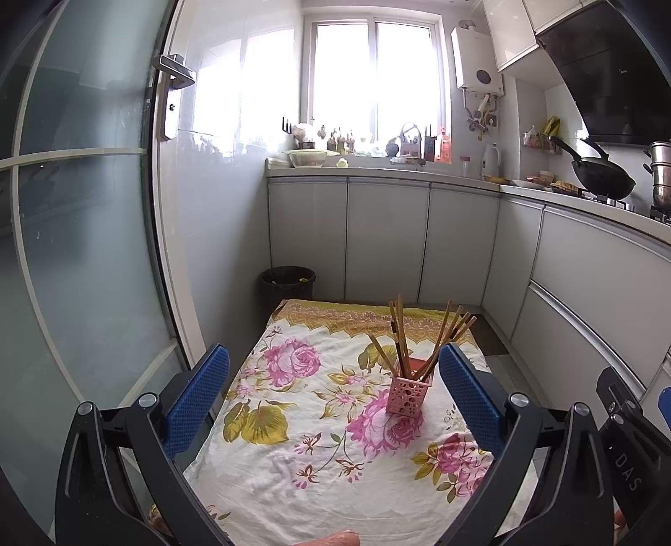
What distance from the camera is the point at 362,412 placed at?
465mm

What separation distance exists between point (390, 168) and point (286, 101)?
0.813m

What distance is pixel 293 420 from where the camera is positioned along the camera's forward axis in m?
0.438

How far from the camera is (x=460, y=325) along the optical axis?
43.3cm

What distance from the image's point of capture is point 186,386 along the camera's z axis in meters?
0.078

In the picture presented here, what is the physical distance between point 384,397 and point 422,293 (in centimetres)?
94.7

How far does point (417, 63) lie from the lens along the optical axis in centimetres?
140.8

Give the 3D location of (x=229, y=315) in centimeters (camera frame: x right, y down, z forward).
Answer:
(-39.5, 15.0, 90.3)

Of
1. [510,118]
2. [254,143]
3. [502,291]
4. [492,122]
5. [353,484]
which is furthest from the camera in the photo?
[492,122]

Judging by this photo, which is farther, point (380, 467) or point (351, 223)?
point (351, 223)

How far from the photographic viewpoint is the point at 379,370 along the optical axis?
0.583 meters

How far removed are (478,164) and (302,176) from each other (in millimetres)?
1236

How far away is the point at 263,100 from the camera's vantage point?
100.9 cm

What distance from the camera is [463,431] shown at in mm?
392

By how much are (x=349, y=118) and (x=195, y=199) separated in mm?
1462

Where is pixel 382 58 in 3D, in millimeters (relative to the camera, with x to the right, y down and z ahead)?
(359, -1647, 1437)

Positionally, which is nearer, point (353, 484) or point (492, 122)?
point (353, 484)
